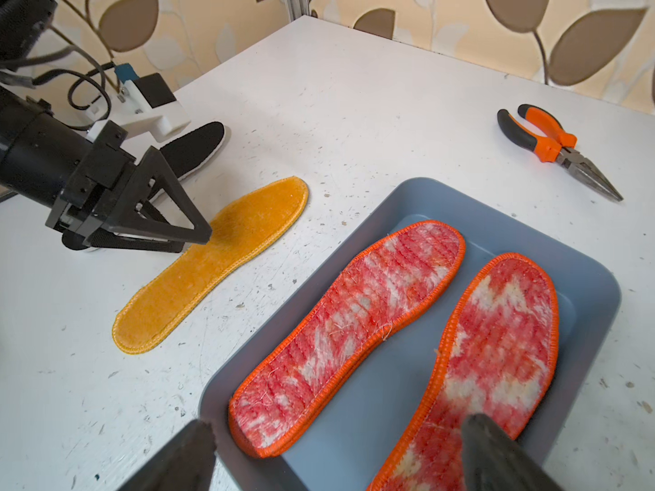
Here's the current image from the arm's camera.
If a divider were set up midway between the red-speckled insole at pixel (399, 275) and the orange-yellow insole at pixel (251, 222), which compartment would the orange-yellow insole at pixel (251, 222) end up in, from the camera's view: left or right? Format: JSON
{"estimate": "left"}
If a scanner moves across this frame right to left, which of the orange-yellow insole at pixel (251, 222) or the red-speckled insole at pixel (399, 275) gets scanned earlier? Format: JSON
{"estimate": "the red-speckled insole"}
